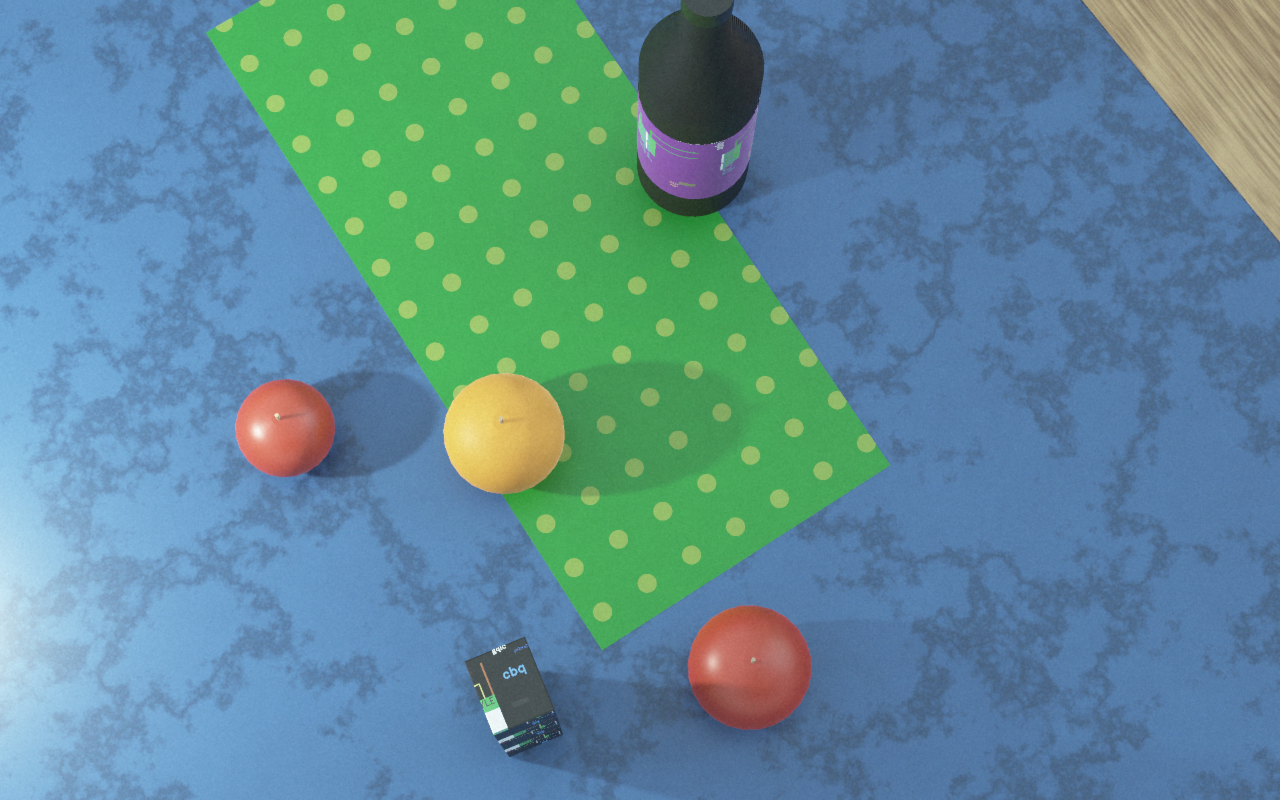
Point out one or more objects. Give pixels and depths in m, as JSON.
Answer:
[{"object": "box", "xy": [514, 697], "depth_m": 1.316}]

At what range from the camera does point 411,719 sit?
149.6cm

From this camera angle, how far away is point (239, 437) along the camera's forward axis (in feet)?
4.897

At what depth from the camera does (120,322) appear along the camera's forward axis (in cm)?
155.3

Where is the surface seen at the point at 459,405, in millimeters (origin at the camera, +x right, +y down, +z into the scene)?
(-115, 4, 1480)

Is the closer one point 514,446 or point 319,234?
point 514,446

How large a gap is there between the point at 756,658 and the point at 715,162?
312 mm

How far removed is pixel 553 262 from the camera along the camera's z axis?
156.3cm

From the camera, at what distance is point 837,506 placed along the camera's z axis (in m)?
1.529

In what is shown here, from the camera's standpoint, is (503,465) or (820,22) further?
(820,22)

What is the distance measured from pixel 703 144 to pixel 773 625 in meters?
0.302

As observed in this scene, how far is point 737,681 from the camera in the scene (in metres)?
1.433

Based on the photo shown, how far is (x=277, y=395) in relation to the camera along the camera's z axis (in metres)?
1.485

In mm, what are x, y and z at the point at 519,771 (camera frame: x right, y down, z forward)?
(-77, 239, 1490)

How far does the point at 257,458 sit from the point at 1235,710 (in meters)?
0.652

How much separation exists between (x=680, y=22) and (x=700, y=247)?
270 mm

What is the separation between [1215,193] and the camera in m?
1.578

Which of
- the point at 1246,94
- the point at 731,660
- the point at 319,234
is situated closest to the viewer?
the point at 731,660
